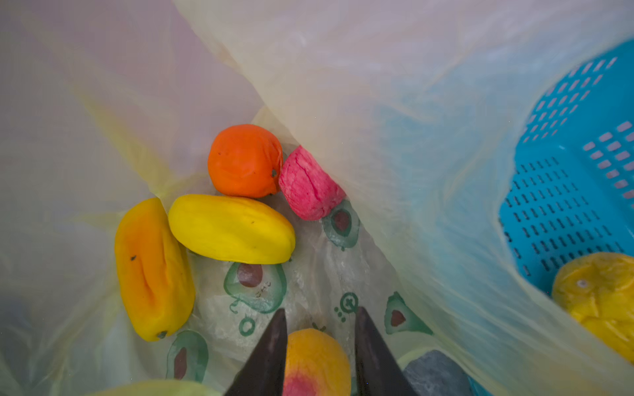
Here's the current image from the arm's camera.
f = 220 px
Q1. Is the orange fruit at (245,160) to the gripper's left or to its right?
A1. Left

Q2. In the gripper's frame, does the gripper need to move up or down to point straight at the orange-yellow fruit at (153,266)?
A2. Down

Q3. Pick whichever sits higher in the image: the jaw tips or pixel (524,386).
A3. The jaw tips

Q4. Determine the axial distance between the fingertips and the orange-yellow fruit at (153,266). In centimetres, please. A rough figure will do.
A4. Around 9 cm

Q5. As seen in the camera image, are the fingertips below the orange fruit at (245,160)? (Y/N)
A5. Y

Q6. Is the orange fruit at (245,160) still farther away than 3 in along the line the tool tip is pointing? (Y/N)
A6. Y

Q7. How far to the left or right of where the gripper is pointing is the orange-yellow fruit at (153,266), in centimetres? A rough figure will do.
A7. Left: 15 cm

